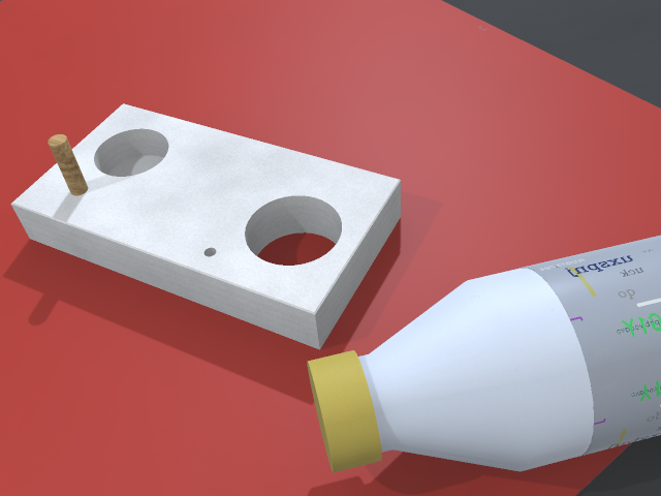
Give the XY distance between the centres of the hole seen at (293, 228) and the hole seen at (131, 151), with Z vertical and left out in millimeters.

83mm

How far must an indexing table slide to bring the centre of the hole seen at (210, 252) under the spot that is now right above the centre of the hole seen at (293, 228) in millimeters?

30mm

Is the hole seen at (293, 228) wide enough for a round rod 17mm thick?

Yes

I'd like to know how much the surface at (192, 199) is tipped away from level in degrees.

0°

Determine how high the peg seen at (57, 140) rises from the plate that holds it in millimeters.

24mm

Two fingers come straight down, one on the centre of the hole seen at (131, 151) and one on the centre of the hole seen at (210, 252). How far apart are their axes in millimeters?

69mm

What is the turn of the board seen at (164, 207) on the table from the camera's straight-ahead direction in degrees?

59°

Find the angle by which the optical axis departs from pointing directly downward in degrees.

43°

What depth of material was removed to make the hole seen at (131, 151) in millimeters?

14mm

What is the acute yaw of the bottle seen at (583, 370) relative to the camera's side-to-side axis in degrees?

13°

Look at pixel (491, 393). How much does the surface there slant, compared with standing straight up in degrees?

43°

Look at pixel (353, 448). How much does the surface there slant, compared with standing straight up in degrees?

19°

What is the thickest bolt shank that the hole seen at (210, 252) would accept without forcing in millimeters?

4mm

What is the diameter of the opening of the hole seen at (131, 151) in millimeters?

30mm

